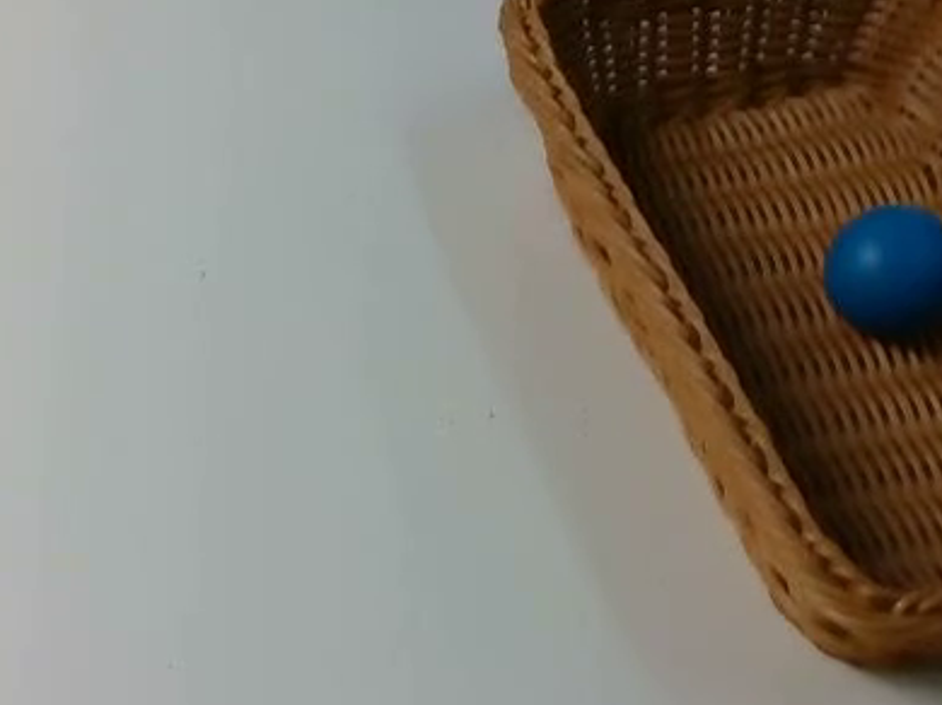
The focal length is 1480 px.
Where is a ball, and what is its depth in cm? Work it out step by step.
Position in the image: (894, 269)
Edge pixels: (894, 206), (894, 336)
Size in the image = 336 - 206 = 130 px
Physical size ≈ 4.4 cm
Distance from the camera = focal length * physical size / size in the image = 1480 * 4.4 / 130 = 50.1 cm
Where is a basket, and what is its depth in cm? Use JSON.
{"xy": [612, 220], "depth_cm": 48.7}
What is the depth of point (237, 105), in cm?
60.9
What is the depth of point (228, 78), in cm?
62.0
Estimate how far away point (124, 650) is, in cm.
45.0
